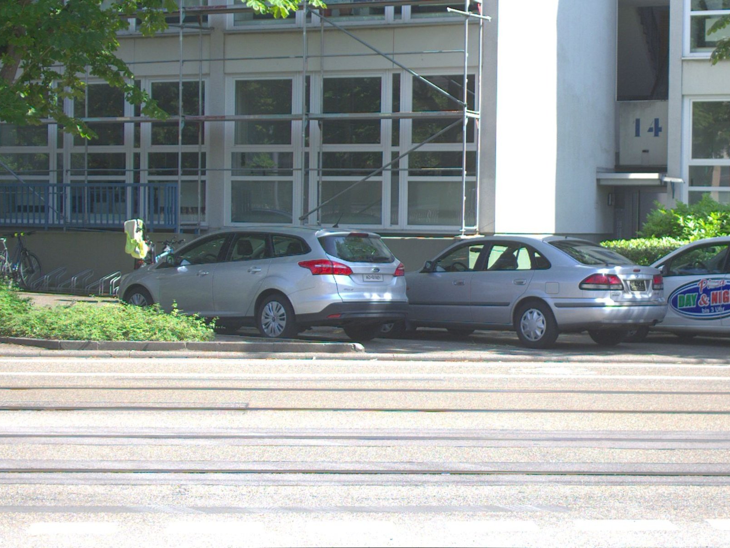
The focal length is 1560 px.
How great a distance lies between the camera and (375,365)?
17.2 meters

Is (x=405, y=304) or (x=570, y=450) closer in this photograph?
(x=570, y=450)

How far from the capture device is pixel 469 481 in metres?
9.50

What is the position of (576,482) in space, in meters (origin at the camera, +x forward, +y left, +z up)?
(9.44, -1.28, -1.25)

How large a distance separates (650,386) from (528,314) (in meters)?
4.86

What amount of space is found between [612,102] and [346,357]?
1714 centimetres

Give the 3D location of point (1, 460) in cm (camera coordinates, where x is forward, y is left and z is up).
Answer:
(1004, 233, -118)

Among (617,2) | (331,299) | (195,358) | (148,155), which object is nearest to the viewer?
(195,358)

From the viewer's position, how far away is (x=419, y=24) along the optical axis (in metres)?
28.3

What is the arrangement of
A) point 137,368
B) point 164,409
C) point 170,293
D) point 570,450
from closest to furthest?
point 570,450
point 164,409
point 137,368
point 170,293

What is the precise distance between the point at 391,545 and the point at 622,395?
6.77 metres

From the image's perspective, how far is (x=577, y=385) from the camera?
49.4ft

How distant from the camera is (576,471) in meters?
9.73

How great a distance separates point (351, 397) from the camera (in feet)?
44.7

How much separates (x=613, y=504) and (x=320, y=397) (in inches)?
202

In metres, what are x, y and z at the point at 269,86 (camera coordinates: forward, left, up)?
(30.98, 1.89, 3.68)

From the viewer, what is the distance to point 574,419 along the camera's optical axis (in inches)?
486

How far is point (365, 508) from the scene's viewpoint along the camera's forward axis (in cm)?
869

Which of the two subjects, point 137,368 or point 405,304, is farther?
point 405,304

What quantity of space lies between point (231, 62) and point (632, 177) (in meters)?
9.14

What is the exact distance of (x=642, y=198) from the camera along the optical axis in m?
34.5

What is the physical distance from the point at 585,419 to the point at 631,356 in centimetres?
688
